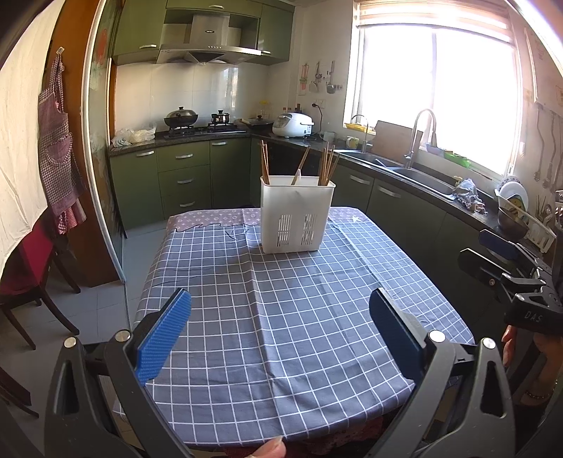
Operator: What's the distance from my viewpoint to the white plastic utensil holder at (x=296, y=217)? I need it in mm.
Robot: The camera is 435 millimetres from the white plastic utensil holder at (x=296, y=217).
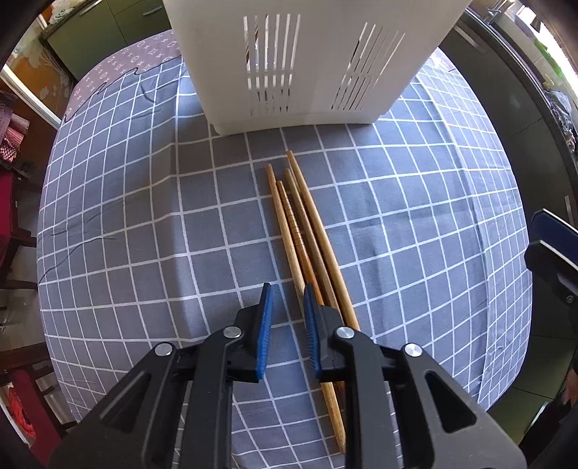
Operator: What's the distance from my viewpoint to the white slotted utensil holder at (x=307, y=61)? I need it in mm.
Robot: The camera is 86 millimetres from the white slotted utensil holder at (x=307, y=61).
